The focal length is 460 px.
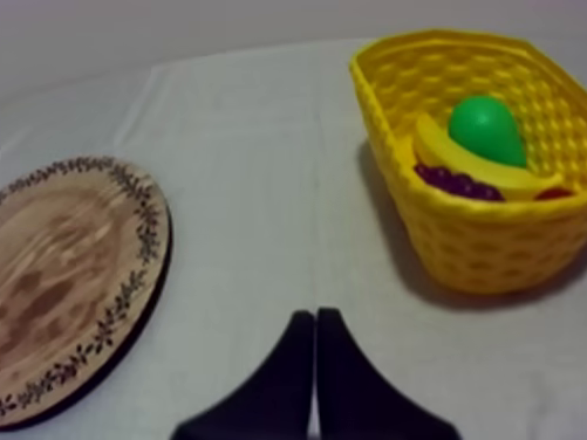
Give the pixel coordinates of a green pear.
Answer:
(485, 128)

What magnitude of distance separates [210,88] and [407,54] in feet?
0.879

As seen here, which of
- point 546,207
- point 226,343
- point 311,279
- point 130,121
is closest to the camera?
point 546,207

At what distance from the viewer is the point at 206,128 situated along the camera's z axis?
482 millimetres

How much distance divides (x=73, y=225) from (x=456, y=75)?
1.267 feet

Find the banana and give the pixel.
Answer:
[455, 158]

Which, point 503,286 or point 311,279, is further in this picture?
point 311,279

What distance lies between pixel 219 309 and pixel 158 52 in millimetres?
453

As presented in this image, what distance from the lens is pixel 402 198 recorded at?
0.272 m

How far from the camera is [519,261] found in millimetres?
253

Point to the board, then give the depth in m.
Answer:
[36,281], 0.360 m

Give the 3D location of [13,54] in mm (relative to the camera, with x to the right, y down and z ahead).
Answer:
(-465, -268, 610)

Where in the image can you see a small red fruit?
(554, 193)

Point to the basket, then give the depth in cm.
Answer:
(490, 252), 25.0 cm

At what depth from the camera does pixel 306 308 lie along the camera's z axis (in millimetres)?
309

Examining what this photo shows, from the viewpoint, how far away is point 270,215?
37.7 centimetres

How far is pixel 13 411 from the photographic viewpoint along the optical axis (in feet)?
0.868

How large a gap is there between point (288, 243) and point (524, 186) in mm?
189

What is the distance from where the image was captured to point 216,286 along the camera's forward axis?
333 mm

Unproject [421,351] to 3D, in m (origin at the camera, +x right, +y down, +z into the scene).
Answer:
(0.080, 0.084, 0.273)

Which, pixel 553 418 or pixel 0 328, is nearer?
pixel 553 418

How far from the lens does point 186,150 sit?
45.8cm
